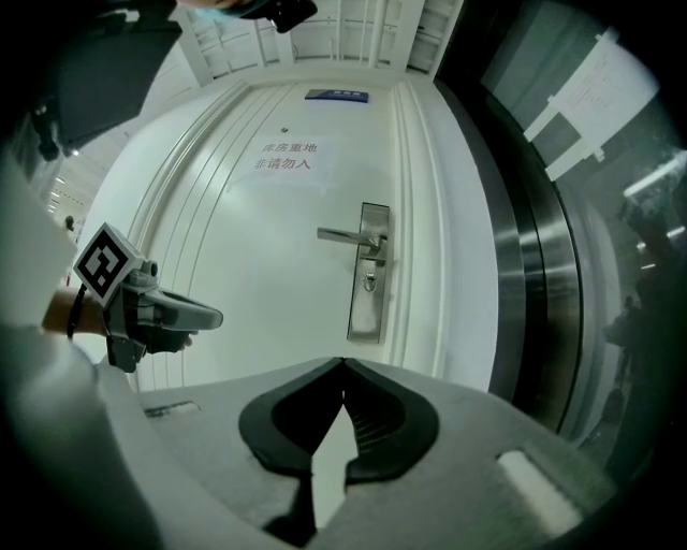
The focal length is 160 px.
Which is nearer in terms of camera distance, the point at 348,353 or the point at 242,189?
the point at 348,353

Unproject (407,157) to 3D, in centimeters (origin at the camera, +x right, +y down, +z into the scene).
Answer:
(18.5, -34.1, 39.5)

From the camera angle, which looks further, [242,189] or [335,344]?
[242,189]

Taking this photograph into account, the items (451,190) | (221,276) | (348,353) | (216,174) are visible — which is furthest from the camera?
(216,174)

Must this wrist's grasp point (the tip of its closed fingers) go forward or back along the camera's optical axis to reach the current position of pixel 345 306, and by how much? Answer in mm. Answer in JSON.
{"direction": "forward", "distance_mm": 243}

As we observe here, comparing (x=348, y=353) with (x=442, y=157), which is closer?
(x=348, y=353)

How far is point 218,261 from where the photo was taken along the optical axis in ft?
1.189

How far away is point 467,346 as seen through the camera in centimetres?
30.5

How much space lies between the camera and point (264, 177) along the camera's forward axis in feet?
1.341

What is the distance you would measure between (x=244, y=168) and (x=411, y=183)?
508mm

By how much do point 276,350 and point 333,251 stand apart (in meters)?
0.259

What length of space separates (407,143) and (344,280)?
1.550 ft

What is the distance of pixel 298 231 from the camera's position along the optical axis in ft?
1.248

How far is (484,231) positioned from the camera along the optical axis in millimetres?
366

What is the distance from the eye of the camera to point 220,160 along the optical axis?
429mm

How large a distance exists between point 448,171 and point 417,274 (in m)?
0.367

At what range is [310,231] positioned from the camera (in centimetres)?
38.1

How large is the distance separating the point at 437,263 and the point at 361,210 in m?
0.222

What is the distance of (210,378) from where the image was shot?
0.305 meters

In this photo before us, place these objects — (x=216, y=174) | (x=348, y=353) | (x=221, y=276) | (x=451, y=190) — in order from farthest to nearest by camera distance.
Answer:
(x=216, y=174) > (x=451, y=190) > (x=221, y=276) > (x=348, y=353)

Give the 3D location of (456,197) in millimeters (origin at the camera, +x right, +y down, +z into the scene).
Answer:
(320, -220, 381)

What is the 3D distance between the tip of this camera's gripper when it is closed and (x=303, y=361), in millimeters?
271

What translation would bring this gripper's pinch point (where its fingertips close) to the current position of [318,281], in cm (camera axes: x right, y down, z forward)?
(-4.9, -3.7, 25.2)

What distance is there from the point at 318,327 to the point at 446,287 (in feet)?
0.930

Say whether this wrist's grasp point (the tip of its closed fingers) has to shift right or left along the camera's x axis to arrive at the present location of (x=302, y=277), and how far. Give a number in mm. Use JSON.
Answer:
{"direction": "left", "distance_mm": 86}

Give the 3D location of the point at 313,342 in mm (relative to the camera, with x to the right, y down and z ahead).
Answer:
(-64, 146, 335)

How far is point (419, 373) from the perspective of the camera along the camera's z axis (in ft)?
0.918
